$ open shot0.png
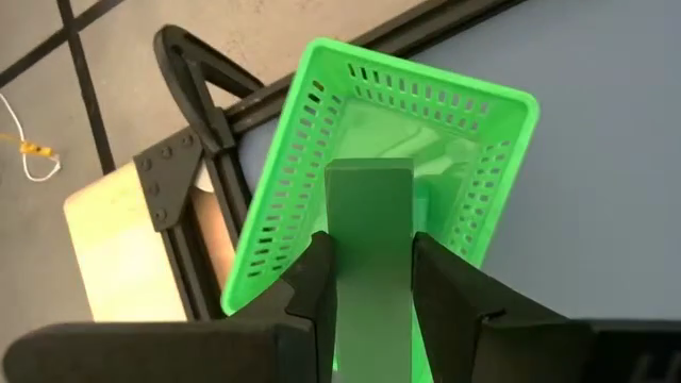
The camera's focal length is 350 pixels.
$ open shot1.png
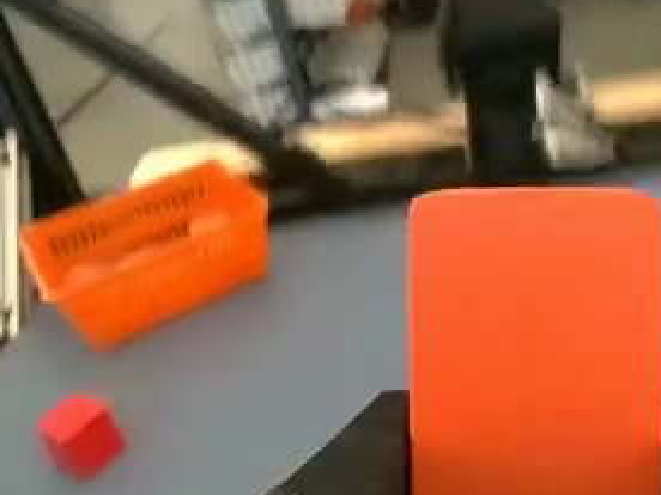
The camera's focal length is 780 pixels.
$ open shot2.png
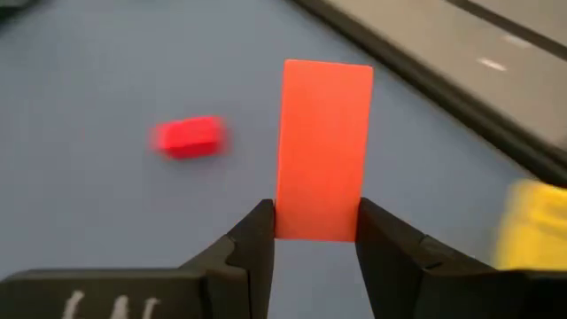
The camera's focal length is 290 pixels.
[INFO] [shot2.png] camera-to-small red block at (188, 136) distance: 28.1 cm.
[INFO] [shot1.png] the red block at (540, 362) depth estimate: 8.7 cm.
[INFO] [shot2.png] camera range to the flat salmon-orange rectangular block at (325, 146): 10.0 cm.
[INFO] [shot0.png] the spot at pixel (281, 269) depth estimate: 21.1 cm.
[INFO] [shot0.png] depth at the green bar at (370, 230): 9.8 cm.
